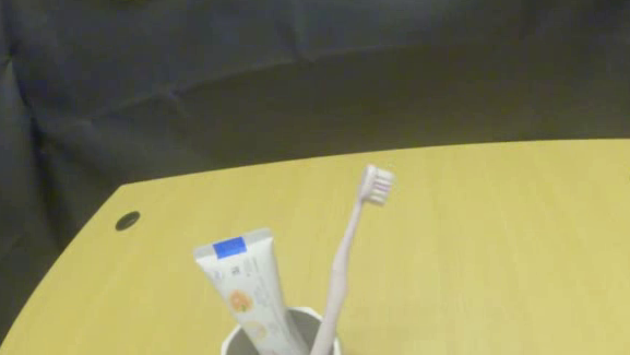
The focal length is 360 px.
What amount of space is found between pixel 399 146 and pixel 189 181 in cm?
41.0

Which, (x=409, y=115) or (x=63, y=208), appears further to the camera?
(x=63, y=208)

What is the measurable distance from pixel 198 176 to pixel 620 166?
772 millimetres

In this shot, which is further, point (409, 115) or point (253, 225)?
point (409, 115)

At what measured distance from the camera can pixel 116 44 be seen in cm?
55.1

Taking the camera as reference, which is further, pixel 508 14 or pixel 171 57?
pixel 171 57

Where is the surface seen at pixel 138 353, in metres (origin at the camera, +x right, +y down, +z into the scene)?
(-0.200, 0.203, 0.299)

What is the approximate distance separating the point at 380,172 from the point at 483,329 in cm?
19.7

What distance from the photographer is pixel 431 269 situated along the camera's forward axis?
327 millimetres

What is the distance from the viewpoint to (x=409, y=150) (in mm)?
594

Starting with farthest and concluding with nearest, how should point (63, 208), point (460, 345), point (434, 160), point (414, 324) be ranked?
point (63, 208) > point (434, 160) > point (414, 324) > point (460, 345)

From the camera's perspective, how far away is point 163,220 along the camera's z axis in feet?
1.801

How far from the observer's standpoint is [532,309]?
24.3 cm

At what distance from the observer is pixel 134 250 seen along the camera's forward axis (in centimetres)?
48.2

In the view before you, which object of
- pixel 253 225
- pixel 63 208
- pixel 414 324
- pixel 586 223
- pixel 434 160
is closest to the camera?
pixel 414 324

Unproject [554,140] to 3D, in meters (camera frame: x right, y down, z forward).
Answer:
(0.415, -0.089, 0.513)

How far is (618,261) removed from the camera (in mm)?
250

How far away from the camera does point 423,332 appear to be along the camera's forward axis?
0.852 ft

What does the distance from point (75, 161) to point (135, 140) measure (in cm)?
26.1

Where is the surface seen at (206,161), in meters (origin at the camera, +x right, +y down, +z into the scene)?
(-0.221, -0.042, 0.694)

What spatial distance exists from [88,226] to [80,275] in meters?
0.190

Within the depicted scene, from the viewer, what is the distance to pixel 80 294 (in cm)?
40.1

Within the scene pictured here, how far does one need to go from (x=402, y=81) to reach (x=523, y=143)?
24.6 centimetres
